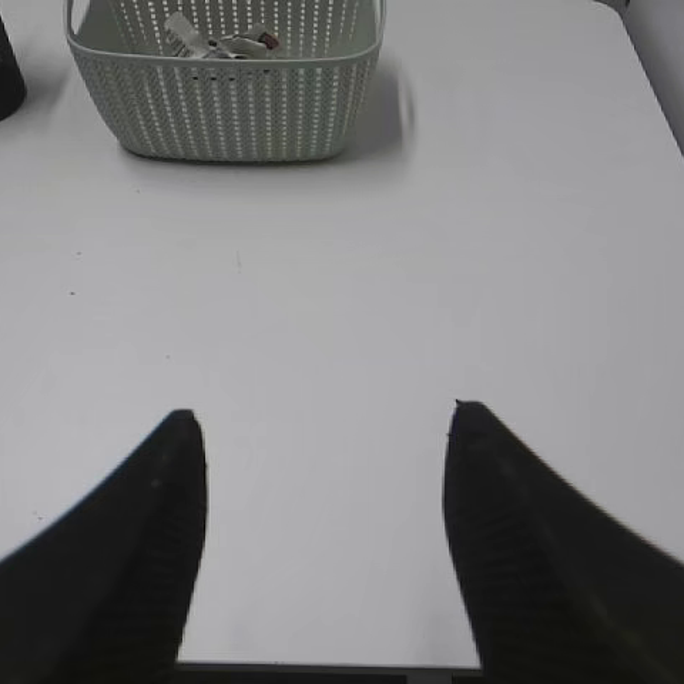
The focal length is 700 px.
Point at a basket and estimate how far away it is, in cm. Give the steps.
Pixel: (234, 107)
Edges: (84, 81), (369, 81)
Size in the image = 369 - 84 = 285 px
Real size ~ 18.4 cm
Depth = focal length * real size / size in the image = 700 * 18.4 / 285 = 45.2 cm
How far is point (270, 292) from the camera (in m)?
0.430
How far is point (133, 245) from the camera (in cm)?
45.3
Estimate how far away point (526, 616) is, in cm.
8.3
